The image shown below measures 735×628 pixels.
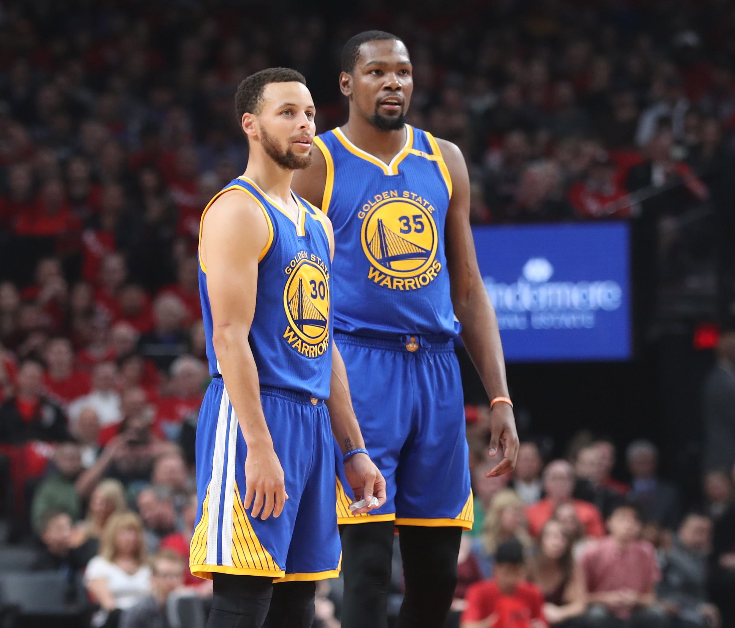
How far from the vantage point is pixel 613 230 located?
1956cm

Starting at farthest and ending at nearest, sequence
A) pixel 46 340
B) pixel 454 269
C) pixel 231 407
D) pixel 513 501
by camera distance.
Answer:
pixel 46 340, pixel 513 501, pixel 454 269, pixel 231 407

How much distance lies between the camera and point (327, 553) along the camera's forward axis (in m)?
7.29

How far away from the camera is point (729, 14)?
30.5 meters

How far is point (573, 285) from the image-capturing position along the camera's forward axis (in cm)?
1961

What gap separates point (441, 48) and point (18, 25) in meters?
5.22

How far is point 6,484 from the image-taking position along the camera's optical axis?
17.8 metres

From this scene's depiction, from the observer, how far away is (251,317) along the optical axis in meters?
6.92

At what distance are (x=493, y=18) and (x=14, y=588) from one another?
56.9 feet

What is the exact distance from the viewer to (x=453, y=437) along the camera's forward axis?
8281 millimetres

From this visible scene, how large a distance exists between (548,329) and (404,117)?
11.4 meters

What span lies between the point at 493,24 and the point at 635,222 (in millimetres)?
12323

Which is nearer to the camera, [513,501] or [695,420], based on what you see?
[513,501]

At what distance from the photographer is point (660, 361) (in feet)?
74.5

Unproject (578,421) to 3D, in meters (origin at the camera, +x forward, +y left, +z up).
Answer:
(23.37, -1.99, -1.01)

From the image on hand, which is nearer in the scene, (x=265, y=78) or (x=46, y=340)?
(x=265, y=78)

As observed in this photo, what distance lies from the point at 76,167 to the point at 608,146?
6.12m

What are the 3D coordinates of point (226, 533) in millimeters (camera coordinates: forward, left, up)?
(6902, 393, -611)

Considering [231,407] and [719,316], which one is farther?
[719,316]

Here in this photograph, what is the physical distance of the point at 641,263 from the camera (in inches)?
768

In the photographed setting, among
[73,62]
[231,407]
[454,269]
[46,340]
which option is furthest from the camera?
[73,62]

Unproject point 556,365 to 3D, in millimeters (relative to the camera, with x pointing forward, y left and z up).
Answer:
(23250, -1769, -485)

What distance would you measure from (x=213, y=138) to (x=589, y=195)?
176 inches
